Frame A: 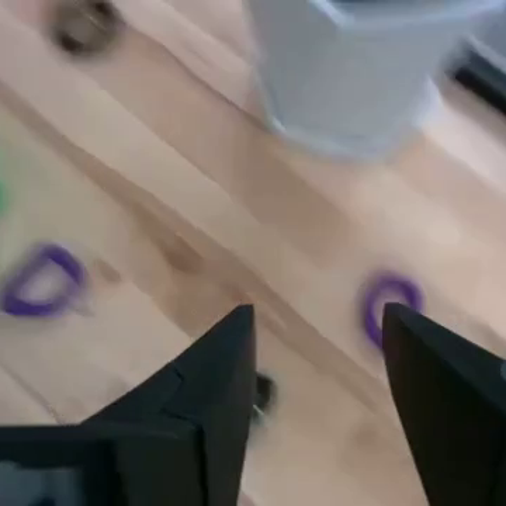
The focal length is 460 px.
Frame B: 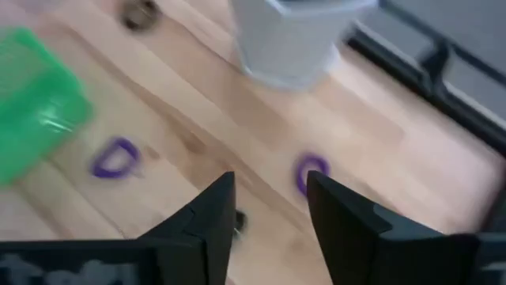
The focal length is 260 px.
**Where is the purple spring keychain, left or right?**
left

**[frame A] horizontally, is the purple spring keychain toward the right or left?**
left

